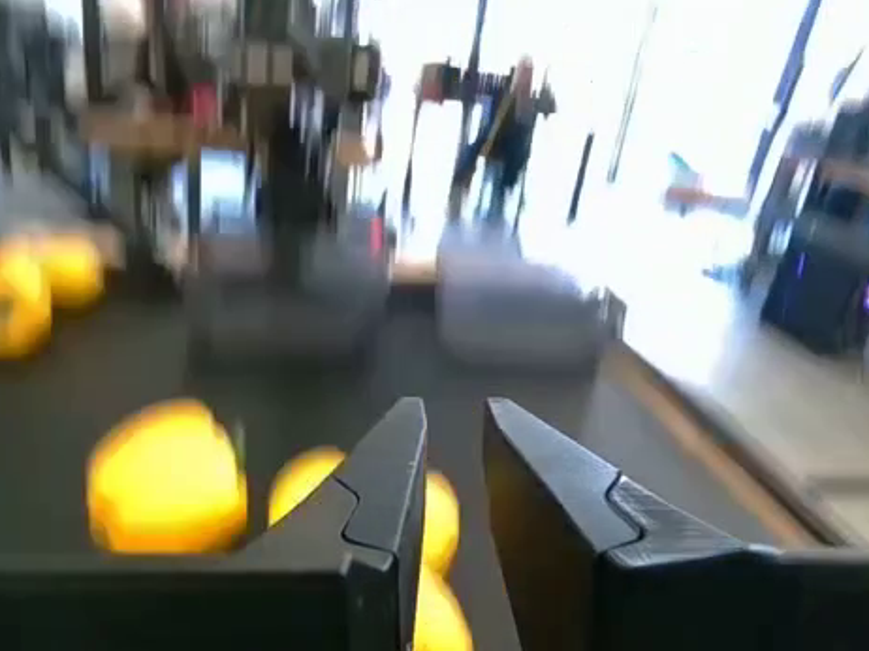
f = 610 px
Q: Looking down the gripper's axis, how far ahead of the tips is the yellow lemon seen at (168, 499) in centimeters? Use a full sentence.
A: Counting only the direction the gripper points, the yellow lemon seen at (168, 499) is ahead of the jaw tips by 17.3 cm.
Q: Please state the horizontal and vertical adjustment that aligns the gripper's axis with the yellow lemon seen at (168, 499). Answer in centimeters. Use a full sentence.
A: The sideways and vertical offset from the gripper's axis to the yellow lemon seen at (168, 499) is 13.9 cm left and 14.3 cm down.
